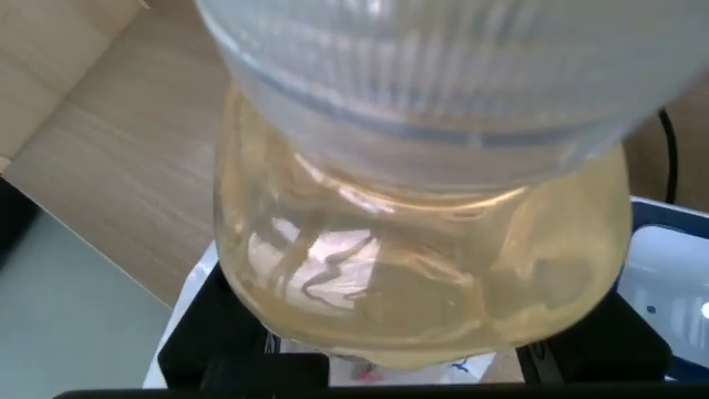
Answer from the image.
**Question:** How much distance separates the camera from the surface at 689,329? Use a full sentence.
**Answer:** The range from the camera to the surface at 689,329 is 19.4 cm.

**Question:** distance from camera to the surface at 187,239? Use a full sentence.
**Answer:** The image puts the surface at 187,239 at a depth of 39.4 cm.

**Question:** Roughly how far is the surface at 86,120 from the surface at 187,239 in the actual scene? Use a full sentence.
**Answer:** As the crow flies, the surface at 86,120 to the surface at 187,239 is 33.1 cm.

**Question:** Please compute the straight-line distance between the surface at 689,329 and the surface at 68,98. Use a full sentence.
**Answer:** A straight line from the surface at 689,329 to the surface at 68,98 would be 77.0 cm long.

**Question:** i need the depth for the surface at 81,32
Use a full sentence.
**Answer:** Along the camera's viewing axis, the surface at 81,32 is 55.3 cm out.

